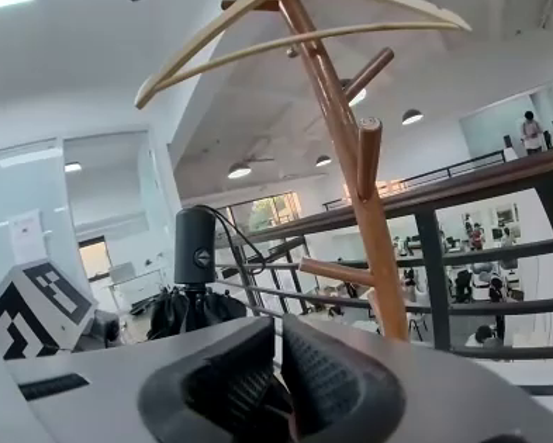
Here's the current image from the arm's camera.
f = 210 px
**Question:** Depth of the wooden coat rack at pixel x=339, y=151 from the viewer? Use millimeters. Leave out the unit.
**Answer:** 231

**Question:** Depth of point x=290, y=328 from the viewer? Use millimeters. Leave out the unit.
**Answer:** 95

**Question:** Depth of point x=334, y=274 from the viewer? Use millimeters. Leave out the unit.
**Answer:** 237

